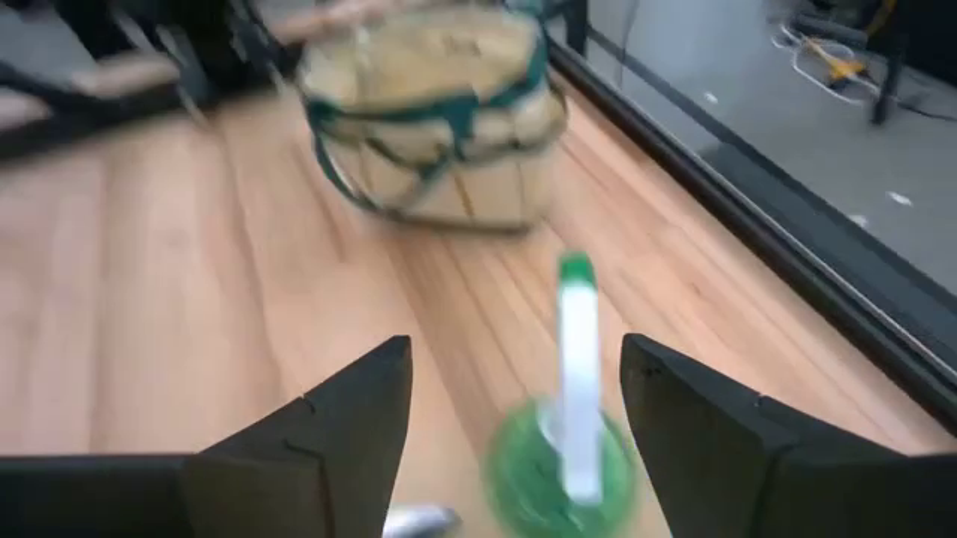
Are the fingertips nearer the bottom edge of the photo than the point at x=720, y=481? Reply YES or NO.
NO
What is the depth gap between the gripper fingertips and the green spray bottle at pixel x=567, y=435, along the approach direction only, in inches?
2.0 inches
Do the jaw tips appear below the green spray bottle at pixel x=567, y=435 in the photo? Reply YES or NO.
NO
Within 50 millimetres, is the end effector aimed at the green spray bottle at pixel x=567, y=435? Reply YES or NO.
NO
